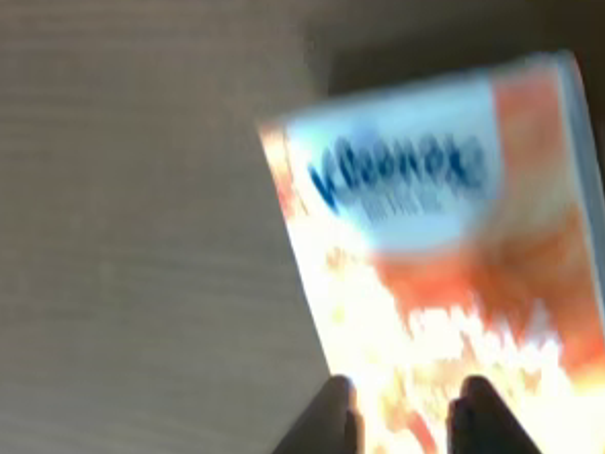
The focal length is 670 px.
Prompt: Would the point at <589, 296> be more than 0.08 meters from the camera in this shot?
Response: Yes.

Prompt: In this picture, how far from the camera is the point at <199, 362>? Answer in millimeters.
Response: ~176 millimeters.

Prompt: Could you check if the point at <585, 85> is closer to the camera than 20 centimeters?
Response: Yes.

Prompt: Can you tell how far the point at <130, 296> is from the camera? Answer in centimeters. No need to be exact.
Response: ~18 centimeters.

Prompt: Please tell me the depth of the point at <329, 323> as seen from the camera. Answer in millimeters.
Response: ~120 millimeters.

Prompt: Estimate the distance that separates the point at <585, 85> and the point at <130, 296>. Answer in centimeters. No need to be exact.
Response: ~12 centimeters.

